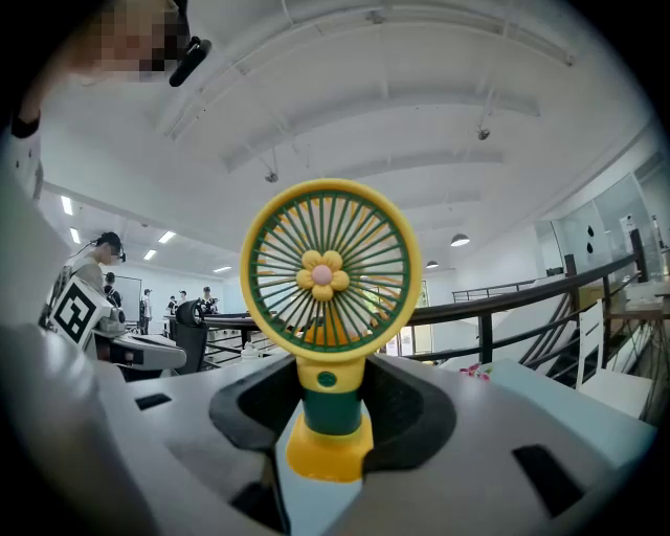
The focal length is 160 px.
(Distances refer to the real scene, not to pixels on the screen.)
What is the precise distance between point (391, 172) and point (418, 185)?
92.1 cm

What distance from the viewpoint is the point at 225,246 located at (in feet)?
7.643

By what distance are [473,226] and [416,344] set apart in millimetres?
5119

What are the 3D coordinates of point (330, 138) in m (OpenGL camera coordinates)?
(-0.078, 2.147, -2.100)

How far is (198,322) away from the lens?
0.746m

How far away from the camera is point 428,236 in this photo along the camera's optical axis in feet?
16.618

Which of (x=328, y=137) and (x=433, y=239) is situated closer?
(x=328, y=137)

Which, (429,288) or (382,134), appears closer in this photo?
(382,134)

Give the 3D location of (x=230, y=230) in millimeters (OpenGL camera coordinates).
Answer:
(-1815, 718, -2419)

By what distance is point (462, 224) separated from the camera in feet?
14.502

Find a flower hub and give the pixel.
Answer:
[330, 284]

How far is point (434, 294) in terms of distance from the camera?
554.5 centimetres

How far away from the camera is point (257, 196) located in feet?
9.690

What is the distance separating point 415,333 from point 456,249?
3837mm

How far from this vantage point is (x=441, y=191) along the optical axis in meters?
3.347

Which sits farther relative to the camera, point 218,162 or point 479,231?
point 479,231

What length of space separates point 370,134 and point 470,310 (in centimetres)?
281.9

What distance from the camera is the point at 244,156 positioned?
202.8cm
